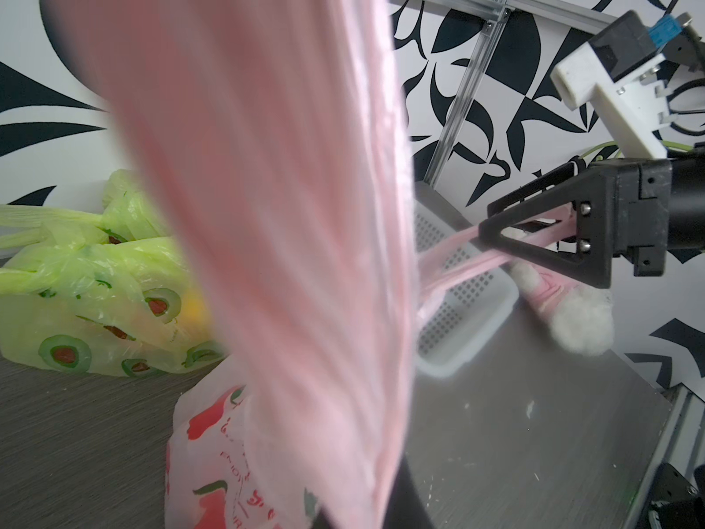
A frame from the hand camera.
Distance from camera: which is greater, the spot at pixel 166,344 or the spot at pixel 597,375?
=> The spot at pixel 597,375 is further away.
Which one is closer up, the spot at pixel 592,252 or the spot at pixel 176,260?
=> The spot at pixel 592,252 is closer.
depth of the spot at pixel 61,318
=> 31.3 cm or so.
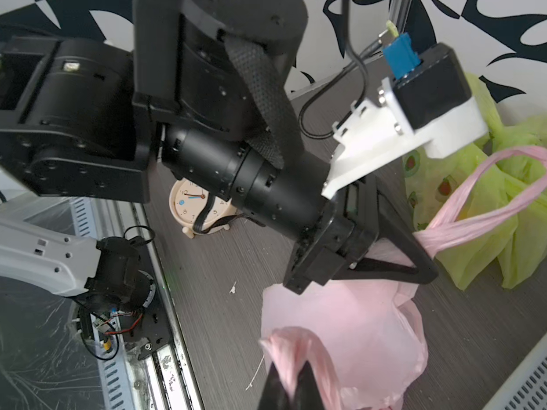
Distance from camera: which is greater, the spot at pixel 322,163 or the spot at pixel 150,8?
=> The spot at pixel 322,163 is further away.
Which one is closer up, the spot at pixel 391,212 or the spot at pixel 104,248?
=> The spot at pixel 391,212 is closer.
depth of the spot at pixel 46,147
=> 15.1 cm or so.
